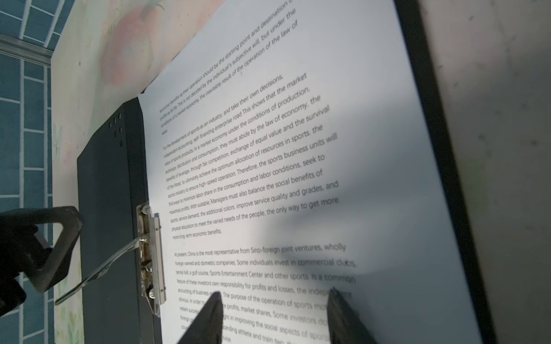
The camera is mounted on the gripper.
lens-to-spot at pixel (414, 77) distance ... 8 cm
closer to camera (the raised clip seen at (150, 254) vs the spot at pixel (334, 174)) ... The spot at pixel (334, 174)
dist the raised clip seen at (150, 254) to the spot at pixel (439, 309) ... 21 cm
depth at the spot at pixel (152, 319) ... 19 cm
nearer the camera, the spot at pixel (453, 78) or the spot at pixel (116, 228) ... The spot at pixel (453, 78)
